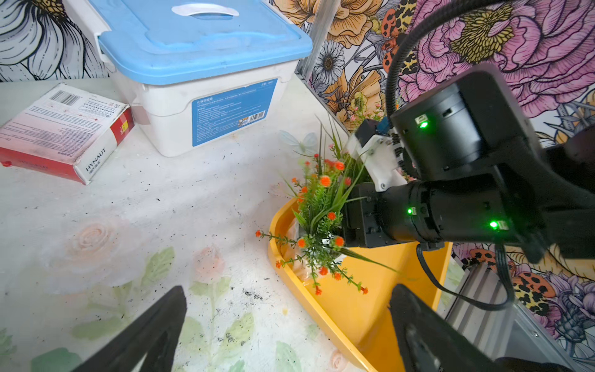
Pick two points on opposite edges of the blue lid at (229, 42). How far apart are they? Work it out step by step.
Actual span ≈ 31.5 cm
Edge pixels: (99, 42), (311, 42)
Apparent span = 311 - 99 = 212 px
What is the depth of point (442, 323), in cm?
7.3
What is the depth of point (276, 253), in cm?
27.0
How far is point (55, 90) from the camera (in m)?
0.324
